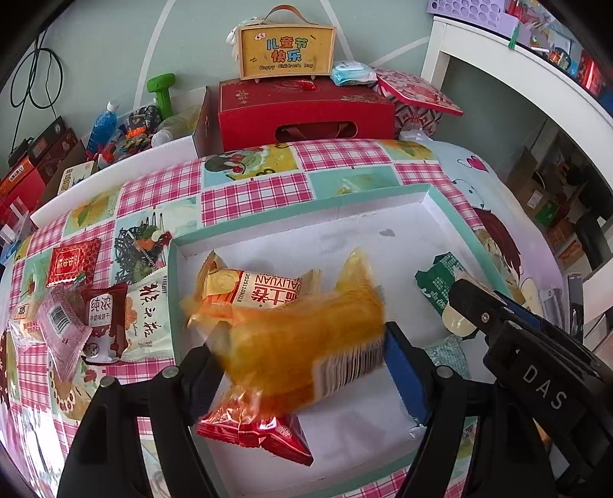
The camera's distance to point <329, 72> is greater than its distance to the dark red biscuit packet located at <105, 318> by 245 mm.
The camera's distance to point <330, 112> is greater than its distance to point <294, 231> by 120 mm.
Straight-line distance, the dark red biscuit packet located at <105, 318> to point <330, 112>: 436 mm.
Point <267, 229> has a depth from the camera of 224 mm.
The camera is separated from the cream-and-red packet located at <261, 287> by 158 mm.
Looking through the camera, point <141, 194> is about 243 mm away.
